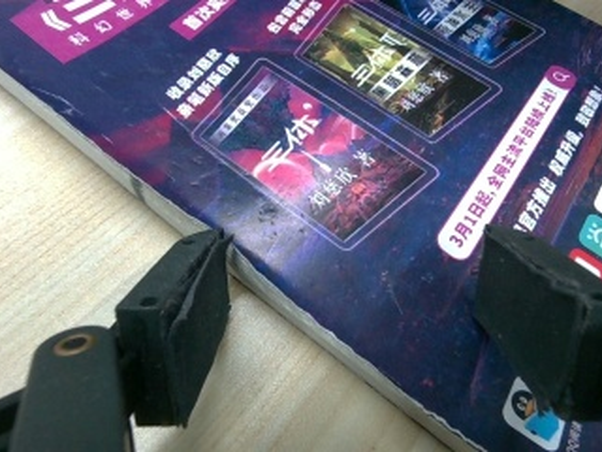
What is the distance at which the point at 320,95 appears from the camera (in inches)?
4.73

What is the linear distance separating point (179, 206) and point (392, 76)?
79 mm

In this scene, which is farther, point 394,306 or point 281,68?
point 281,68

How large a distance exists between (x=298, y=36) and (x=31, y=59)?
0.250 ft

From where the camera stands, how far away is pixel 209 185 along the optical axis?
0.098 m

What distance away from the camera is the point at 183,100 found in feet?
0.363

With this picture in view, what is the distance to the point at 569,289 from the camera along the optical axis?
2.52 inches

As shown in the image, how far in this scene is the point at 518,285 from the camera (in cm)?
7.6

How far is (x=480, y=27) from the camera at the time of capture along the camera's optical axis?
0.492 feet

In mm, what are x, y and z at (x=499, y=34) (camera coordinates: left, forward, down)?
(-75, 149, -72)

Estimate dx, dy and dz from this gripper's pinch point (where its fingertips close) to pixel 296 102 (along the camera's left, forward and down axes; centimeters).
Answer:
(1.7, 0.3, -4.3)

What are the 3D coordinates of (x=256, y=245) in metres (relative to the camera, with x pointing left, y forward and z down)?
(0.010, 0.093, 0.004)

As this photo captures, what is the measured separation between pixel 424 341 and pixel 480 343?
13 millimetres

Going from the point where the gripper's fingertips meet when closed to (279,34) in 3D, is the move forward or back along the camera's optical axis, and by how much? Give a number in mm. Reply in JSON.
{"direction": "forward", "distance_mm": 20}

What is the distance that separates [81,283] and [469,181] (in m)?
0.105

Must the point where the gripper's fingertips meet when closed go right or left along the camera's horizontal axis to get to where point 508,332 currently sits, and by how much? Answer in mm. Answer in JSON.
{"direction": "right", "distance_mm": 26}

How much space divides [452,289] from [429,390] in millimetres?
24

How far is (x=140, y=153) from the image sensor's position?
0.100m

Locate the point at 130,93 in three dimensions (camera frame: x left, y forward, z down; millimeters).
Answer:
(44, 109, -35)

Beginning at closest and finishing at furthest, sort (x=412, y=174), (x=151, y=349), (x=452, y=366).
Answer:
(x=151, y=349) < (x=452, y=366) < (x=412, y=174)

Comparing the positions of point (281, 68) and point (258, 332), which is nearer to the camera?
point (258, 332)

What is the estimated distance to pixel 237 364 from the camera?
0.101 metres

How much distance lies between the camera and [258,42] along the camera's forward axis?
130 millimetres

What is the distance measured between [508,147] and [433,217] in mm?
39

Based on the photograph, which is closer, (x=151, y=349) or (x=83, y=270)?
(x=151, y=349)

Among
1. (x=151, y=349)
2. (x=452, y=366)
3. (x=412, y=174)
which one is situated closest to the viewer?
(x=151, y=349)

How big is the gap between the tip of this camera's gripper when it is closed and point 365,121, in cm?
3.8
